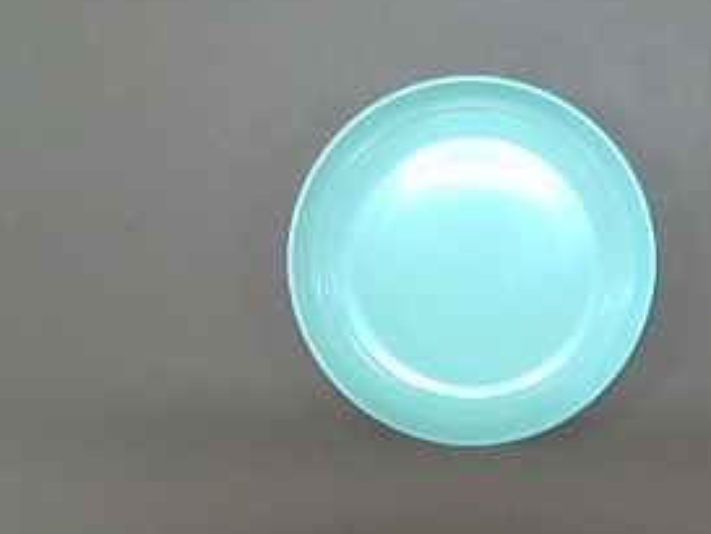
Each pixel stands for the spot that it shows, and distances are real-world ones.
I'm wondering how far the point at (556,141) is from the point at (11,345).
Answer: 33.2 cm.
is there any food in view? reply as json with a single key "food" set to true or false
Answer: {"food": false}
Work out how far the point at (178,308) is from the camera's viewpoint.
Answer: 59.2 cm.
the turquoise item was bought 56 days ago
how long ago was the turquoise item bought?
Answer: 56 days ago
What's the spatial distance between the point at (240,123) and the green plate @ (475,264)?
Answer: 15.2 cm.
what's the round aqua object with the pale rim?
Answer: a plate or shallow dish
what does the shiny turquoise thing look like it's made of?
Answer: hard plastic or glazed ceramic
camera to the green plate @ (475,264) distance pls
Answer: 56.1 cm.
